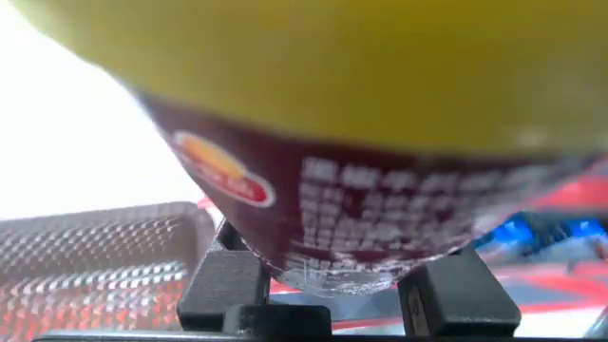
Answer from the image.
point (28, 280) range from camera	29 centimeters
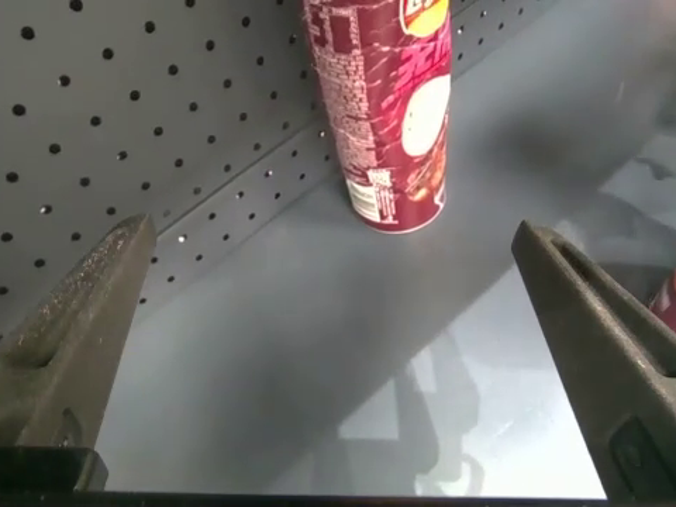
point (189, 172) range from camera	28 centimeters
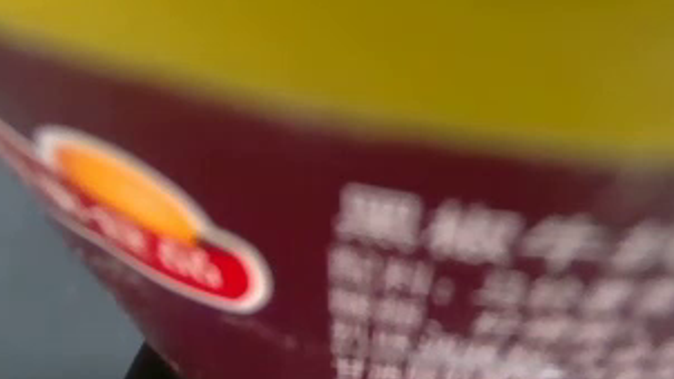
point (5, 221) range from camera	28 centimeters
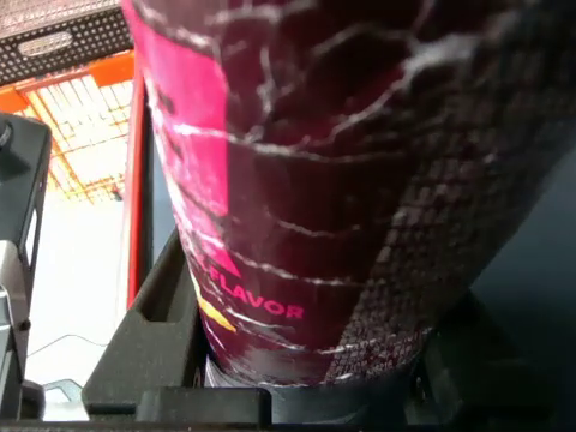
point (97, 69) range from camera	60 centimeters
